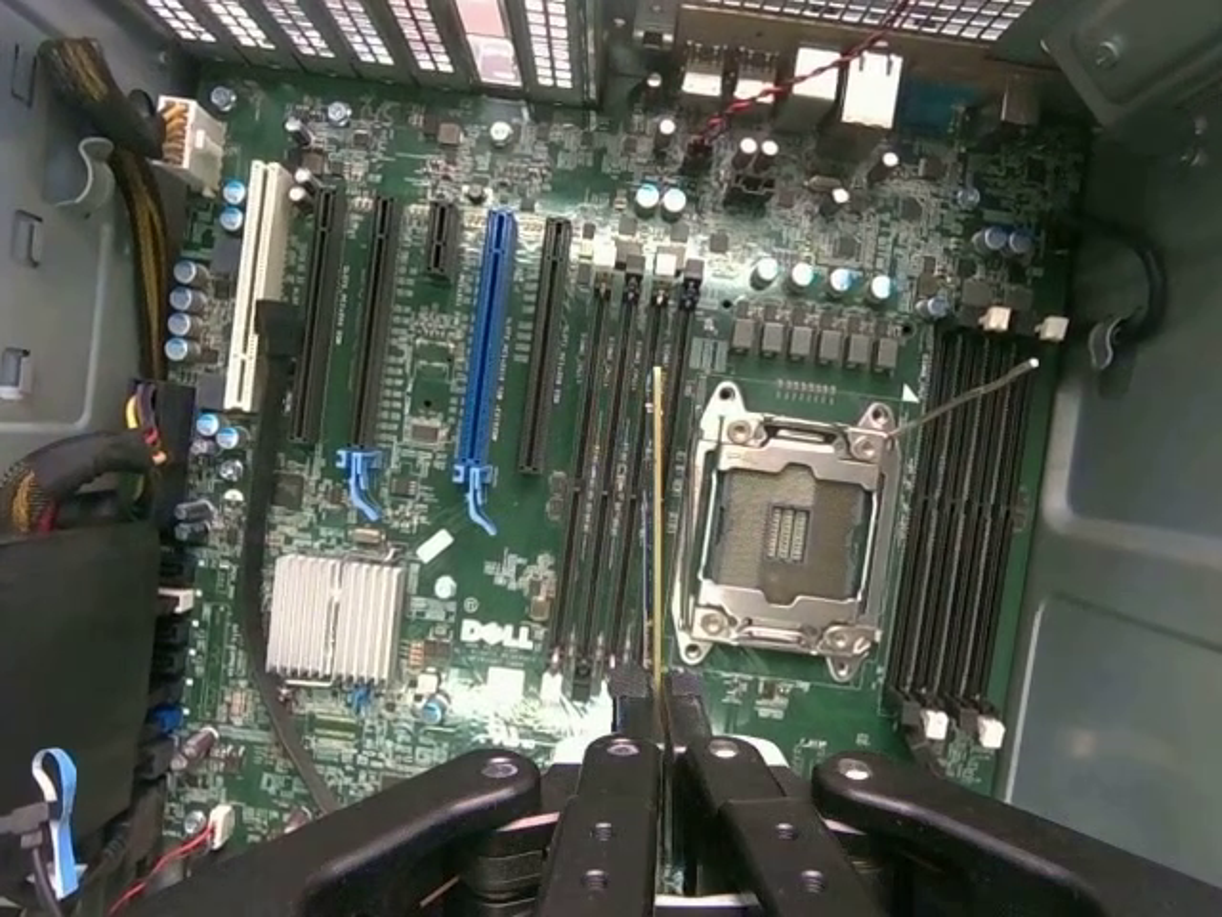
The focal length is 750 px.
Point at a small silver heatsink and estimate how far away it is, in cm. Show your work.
Pixel: (337, 618)
Opposite edges: (270, 614), (400, 621)
Size in pixels = √((400 - 270)² + (621 - 614)²) = 130 px
Physical size ≈ 4.6 cm
Depth = focal length × physical size / size in pixels = 750 × 4.6 / 130 = 26.5 cm
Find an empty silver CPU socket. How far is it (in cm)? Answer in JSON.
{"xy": [787, 516], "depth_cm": 27.2}
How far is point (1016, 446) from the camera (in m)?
0.271
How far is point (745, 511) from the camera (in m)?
0.272
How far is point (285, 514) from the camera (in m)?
0.273
